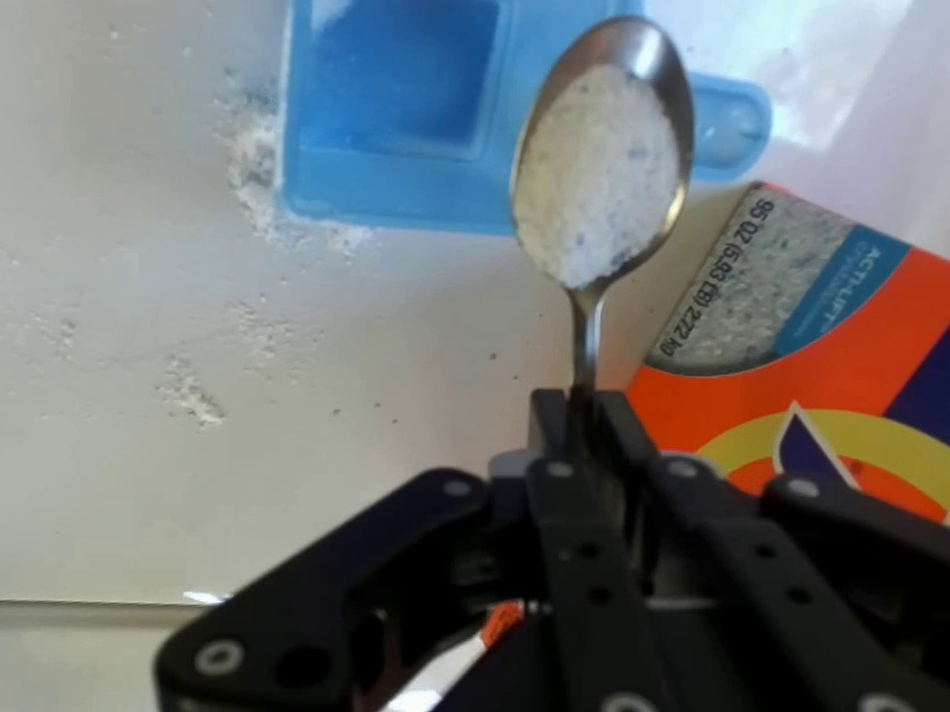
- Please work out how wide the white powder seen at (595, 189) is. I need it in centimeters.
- 3.4 cm
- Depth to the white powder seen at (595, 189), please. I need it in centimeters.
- 15.4 cm
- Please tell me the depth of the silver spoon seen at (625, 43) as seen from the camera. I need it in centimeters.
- 14.5 cm
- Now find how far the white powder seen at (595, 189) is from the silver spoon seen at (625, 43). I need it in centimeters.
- 2.9 cm
